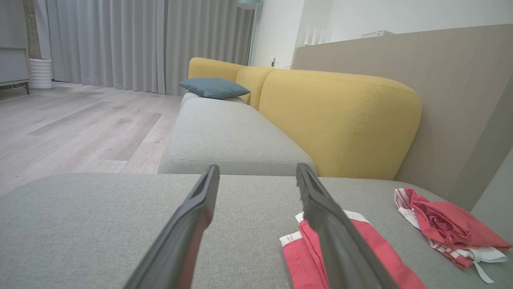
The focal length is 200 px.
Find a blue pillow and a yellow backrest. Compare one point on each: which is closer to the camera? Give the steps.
Blue pillow: pixel (214, 87), depth ≈ 164.8 cm
Yellow backrest: pixel (340, 117), depth ≈ 70.4 cm
Depths: 70.4 < 164.8
Answer: yellow backrest
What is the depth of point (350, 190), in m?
0.49
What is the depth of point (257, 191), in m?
0.41
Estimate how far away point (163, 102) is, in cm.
279.6
